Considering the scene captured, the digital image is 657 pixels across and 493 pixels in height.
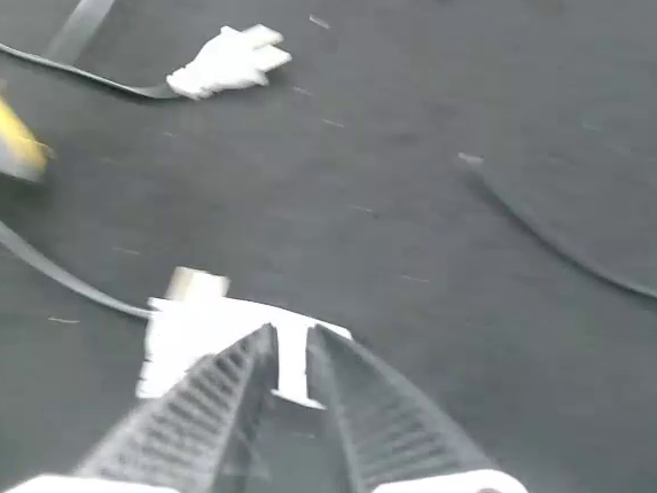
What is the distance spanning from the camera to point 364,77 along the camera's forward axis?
24.6 centimetres

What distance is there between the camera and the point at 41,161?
0.755 feet

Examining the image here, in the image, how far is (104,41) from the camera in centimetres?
25.0

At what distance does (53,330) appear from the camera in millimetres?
207

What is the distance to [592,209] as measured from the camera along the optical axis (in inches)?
8.95

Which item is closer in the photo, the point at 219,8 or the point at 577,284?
the point at 577,284

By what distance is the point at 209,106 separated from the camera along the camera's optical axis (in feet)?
0.788

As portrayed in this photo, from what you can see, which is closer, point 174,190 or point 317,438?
point 317,438

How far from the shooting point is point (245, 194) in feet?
0.744

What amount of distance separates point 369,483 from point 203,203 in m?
0.165

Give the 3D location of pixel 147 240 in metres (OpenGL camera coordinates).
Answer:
(-0.077, 0.003, -0.219)

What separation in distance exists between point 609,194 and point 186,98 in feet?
0.634

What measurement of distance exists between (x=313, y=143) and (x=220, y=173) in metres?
0.044

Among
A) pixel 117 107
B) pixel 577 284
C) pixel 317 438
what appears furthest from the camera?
pixel 117 107

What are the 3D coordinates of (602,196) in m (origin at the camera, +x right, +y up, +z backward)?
(0.118, 0.021, -0.229)

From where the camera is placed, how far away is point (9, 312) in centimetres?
20.9

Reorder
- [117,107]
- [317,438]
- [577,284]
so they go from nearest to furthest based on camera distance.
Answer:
[317,438], [577,284], [117,107]

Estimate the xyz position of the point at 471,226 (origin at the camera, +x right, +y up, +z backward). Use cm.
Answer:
(6.1, 0.9, -22.4)

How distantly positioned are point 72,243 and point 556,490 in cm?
21.2

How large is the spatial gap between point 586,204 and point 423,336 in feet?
0.304

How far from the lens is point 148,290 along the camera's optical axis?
0.212 meters

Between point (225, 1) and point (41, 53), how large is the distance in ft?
0.301
